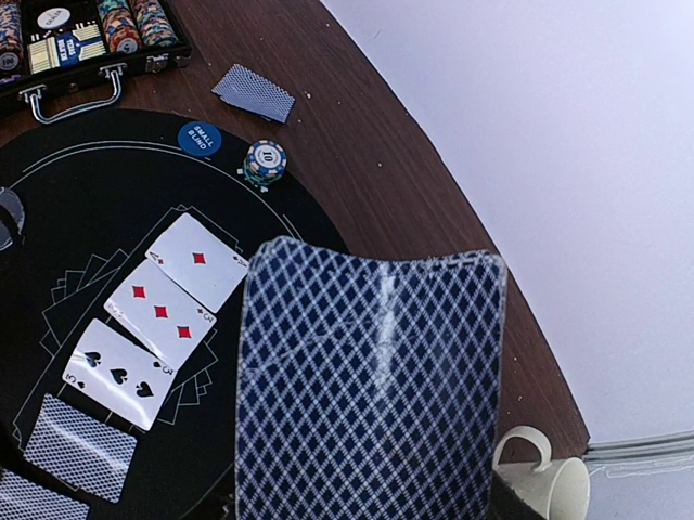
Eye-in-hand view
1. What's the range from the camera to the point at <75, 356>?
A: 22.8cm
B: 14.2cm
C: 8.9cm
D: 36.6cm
A: 22.8cm
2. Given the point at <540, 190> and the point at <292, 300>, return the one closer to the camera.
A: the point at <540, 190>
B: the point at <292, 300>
B: the point at <292, 300>
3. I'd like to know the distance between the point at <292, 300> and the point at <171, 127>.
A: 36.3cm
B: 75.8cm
A: 36.3cm
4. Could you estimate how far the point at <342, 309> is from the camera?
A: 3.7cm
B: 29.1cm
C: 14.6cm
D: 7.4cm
D: 7.4cm
